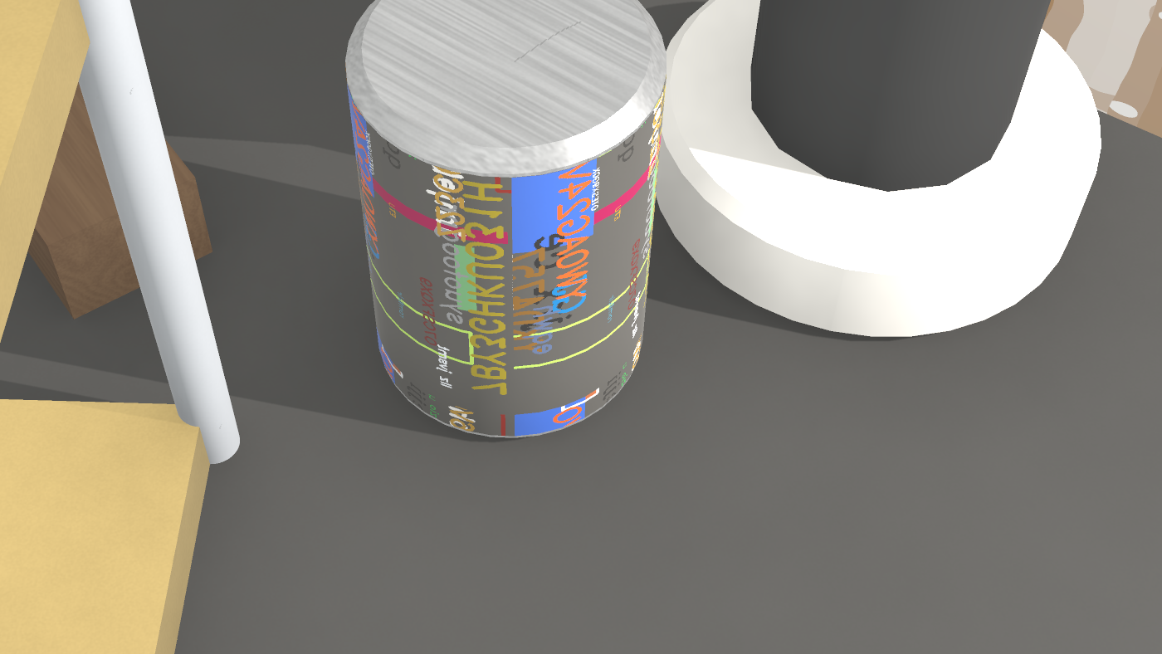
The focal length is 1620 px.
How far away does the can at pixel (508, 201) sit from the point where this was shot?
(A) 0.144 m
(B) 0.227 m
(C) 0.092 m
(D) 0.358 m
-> D
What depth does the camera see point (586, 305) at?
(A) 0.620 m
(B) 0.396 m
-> B
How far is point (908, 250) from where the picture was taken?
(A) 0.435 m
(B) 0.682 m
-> A
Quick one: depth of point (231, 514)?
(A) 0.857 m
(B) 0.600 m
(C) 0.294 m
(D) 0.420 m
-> D
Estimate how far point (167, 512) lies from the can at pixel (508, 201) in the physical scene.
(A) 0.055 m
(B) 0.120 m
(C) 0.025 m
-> B
